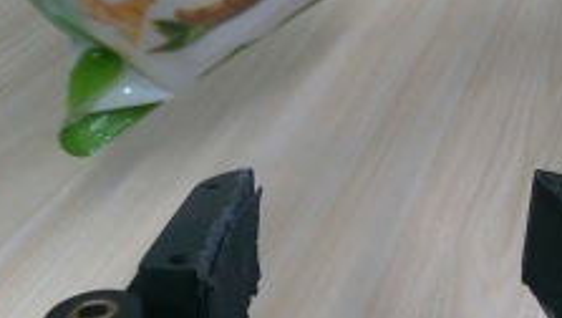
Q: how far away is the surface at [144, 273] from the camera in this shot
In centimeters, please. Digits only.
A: 7.2
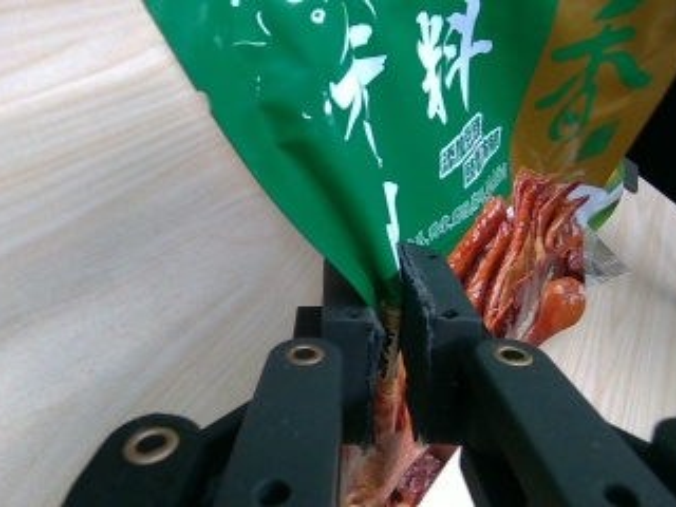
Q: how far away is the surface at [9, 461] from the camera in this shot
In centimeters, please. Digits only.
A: 12.4
